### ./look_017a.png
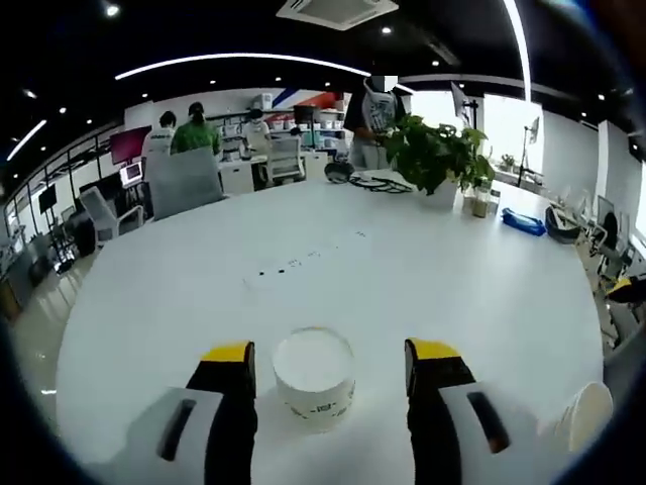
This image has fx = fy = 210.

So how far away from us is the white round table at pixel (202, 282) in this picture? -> 0.32 m.
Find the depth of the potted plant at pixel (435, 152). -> 0.49 m.
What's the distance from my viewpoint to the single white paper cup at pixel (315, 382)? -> 0.11 m.
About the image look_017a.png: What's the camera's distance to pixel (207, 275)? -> 0.34 m.
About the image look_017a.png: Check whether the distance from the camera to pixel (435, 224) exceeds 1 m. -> Nope.
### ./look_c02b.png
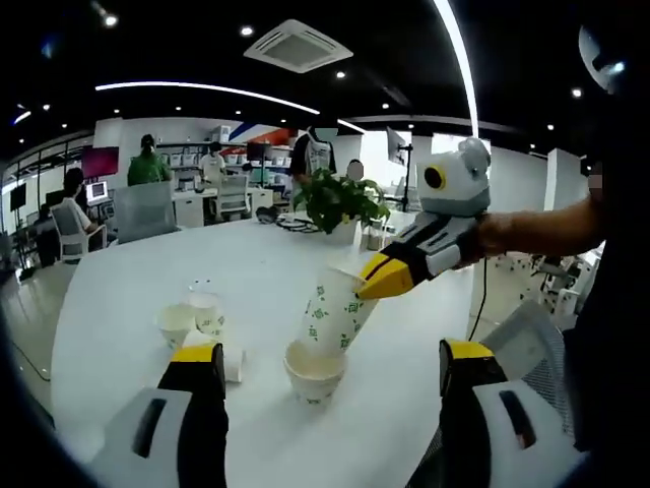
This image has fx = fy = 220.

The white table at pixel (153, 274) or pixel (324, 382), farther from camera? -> The white table at pixel (153, 274).
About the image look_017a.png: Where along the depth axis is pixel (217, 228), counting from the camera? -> 0.53 m.
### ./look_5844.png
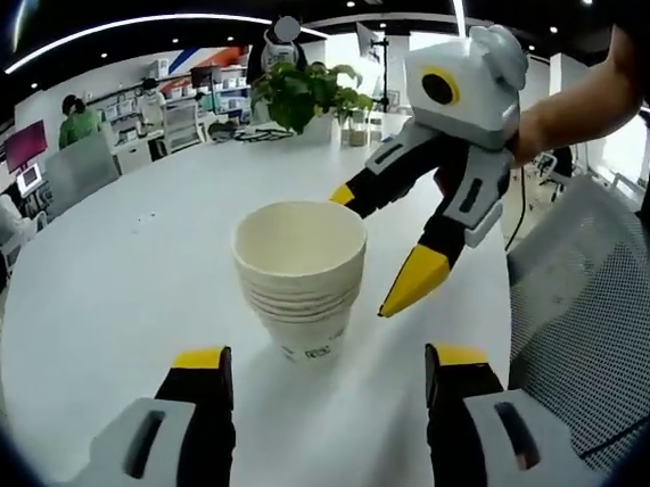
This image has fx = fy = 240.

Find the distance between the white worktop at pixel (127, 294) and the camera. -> 0.23 m.
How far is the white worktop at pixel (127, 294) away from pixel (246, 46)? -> 6.78 m.
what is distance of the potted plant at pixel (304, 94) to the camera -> 0.59 m.
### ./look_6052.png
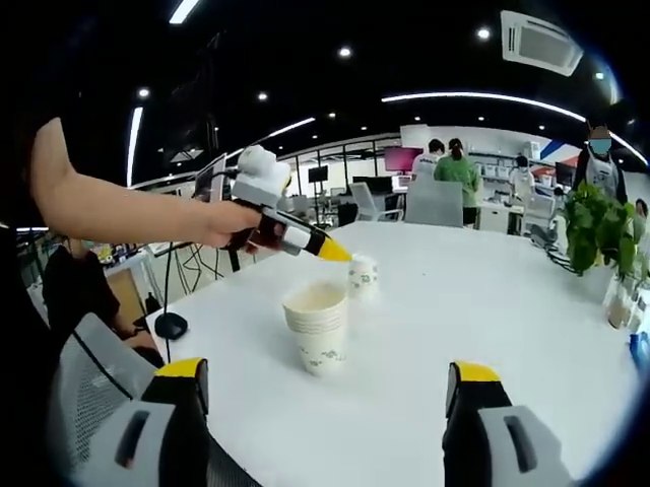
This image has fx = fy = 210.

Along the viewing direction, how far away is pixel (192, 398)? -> 0.06 m.
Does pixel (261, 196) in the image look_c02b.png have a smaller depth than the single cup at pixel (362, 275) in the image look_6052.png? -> Nope.
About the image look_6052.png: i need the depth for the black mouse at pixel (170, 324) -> 0.34 m.
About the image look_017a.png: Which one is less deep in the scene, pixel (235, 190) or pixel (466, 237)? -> Pixel (466, 237).
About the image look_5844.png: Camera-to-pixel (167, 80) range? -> 3.36 m.
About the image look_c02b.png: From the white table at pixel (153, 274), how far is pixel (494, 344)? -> 0.85 m.
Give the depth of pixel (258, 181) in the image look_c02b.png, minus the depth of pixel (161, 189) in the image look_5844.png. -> 3.57 m.
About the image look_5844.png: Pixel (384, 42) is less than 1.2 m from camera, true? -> Nope.
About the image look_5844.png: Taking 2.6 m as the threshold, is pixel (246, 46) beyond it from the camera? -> Yep.
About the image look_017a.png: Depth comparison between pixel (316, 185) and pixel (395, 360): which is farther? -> Pixel (316, 185).
